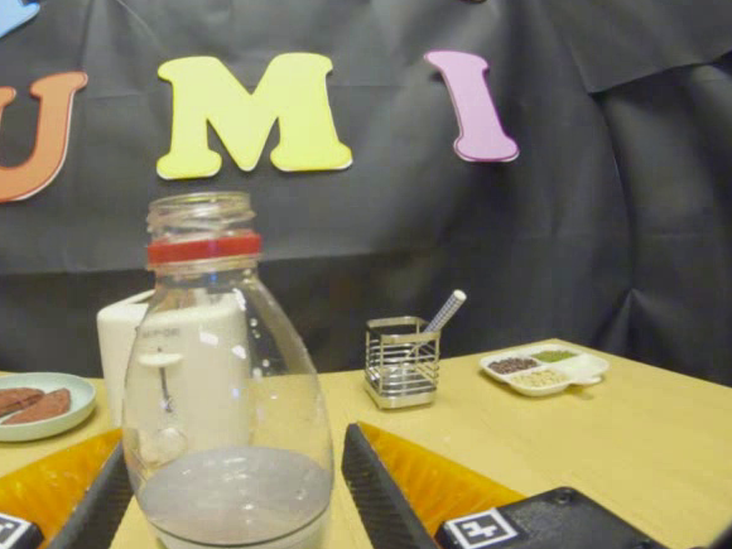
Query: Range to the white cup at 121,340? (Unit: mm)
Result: 274
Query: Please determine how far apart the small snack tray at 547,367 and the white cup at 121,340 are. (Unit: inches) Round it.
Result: 21
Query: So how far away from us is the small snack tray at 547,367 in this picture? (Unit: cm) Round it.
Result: 55
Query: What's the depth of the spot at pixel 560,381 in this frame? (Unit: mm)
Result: 490
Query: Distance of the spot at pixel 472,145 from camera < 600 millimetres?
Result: no
